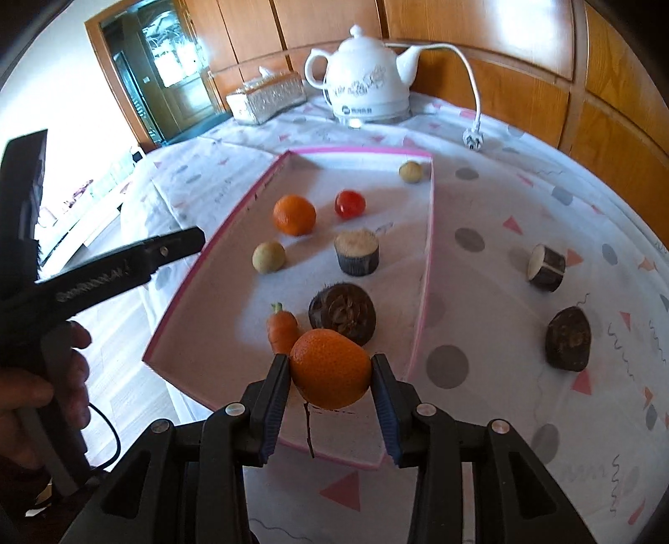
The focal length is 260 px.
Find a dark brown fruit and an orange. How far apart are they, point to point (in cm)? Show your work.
Dark brown fruit: at (342, 309), depth ~ 16.1 cm
Orange: at (330, 369), depth ~ 10.6 cm
Difference in the image plane ~ 2.4 cm
Depth difference = 16.1 - 10.6 = 5.5 cm
Distance = sqrt(difference in the image plane**2 + depth difference**2) = sqrt(2.4**2 + 5.5**2) = 6.0 cm
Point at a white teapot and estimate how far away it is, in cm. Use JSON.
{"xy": [368, 82], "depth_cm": 30.9}
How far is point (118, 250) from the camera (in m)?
0.086
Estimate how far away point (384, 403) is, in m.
0.090
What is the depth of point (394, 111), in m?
0.360
